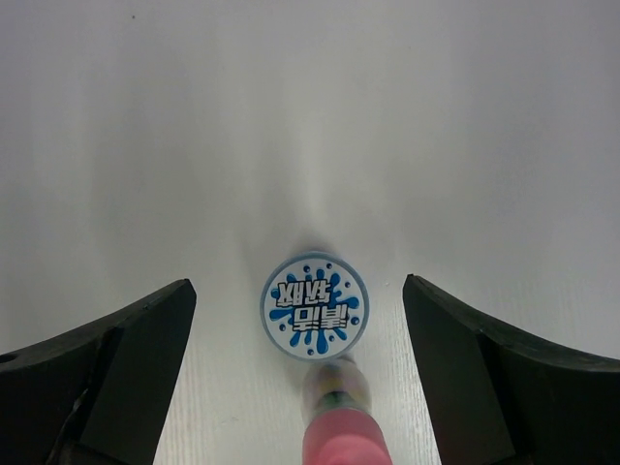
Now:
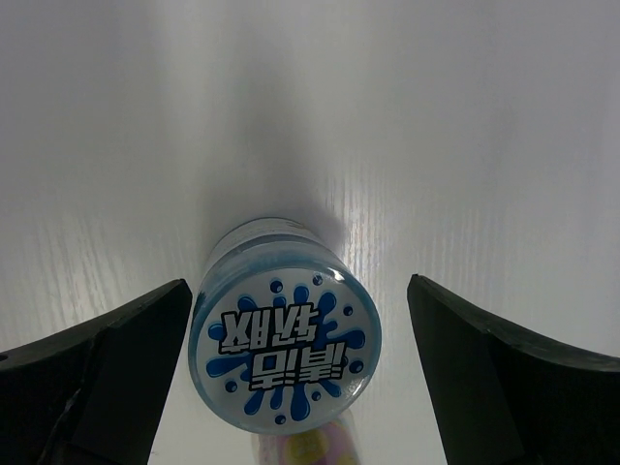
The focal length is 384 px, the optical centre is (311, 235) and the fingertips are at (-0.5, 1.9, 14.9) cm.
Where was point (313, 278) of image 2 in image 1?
[326, 265]
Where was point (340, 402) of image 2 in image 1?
[346, 344]
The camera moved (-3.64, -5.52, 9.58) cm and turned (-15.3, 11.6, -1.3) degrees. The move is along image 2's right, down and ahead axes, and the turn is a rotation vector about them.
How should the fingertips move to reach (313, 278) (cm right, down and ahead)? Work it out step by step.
In image 1: (326, 265)
Lens distortion: small
Without the rotation = (326, 265) rotated by (15.3, -11.6, 1.3) degrees = (247, 160)
Parallax in y = 160 - 278 = -118 px
Pixels from centre = 160 - 235 = -75 px
Depth = (focal length * move down - pixels from centre * move ahead) / parallax = (384 * (-5.52) - (-75) * 9.58) / (-118) = (-2119.68 - (-718.5)) / (-118) = -1401.18 / (-118) = 11.9 cm
Right of the camera = (x - centre x) * depth / focal length = (313 - 311) * 11.9 / 384 = 0.1 cm
Down from the camera = (y - centre y) * depth / focal length = (278 - 235) * 11.9 / 384 = 1.3 cm
Offset = (right, down, depth) - fingertips = (0.1, 1.3, 11.9) - (-0.5, 1.9, 14.9) = (0.6, -0.6, -3.0) cm
Is that point where the fingertips would close? no
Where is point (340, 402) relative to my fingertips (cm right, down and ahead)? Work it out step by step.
In image 1: (346, 344)
Lens distortion: small
Without the rotation = (346, 344) rotated by (15.3, -11.6, 1.3) degrees = (266, 238)
Parallax in y = 238 - 402 = -164 px
Pixels from centre = 238 - 235 = 3 px
Depth = (focal length * move down - pixels from centre * move ahead) / parallax = (384 * (-5.52) - 3 * 9.58) / (-164) = (-2119.68 - 28.74) / (-164) = -2148.42 / (-164) = 13.1 cm
Right of the camera = (x - centre x) * depth / focal length = (340 - 311) * 13.1 / 384 = 1.0 cm
Down from the camera = (y - centre y) * depth / focal length = (402 - 235) * 13.1 / 384 = 5.7 cm
Offset = (right, down, depth) - fingertips = (1.0, 5.7, 13.1) - (-0.5, 1.9, 14.9) = (1.5, 3.8, -1.8) cm
Is that point where the fingertips would close? maybe
